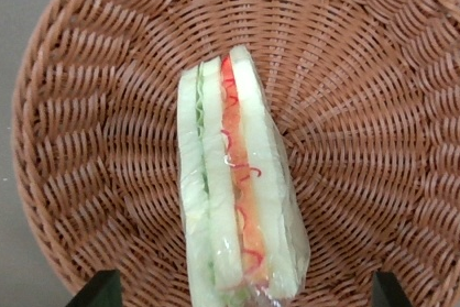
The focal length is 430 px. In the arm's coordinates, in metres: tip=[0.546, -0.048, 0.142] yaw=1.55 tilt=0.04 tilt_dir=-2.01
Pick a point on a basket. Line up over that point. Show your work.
Basket: at (378, 53)
Going straight down, the gripper lands at: (255, 251)
Gap right in the picture ≈ 0.071 m
Gap up in the picture ≈ 0.090 m
Picture right, in the arm's axes = (cos(yaw), sin(yaw)) = (cos(1.55), sin(1.55)) = (0.021, 1.000)
Picture up, in the arm's axes = (-sin(yaw), cos(yaw)) = (-1.000, 0.021)
Move = gap right × picture right + gap up × picture up = 0.071 × (0.021, 1.000) + 0.090 × (-1.000, 0.021) = (-0.089, 0.073) m
New position = tip + move = (0.546, -0.048) + (-0.089, 0.073) = (0.457, 0.025) m
Distance to move = √((-0.089)² + 0.073²) = 0.115 m
Lined up to begin with (within 0.02 m)? 0.115 ≥ 0.02, so no
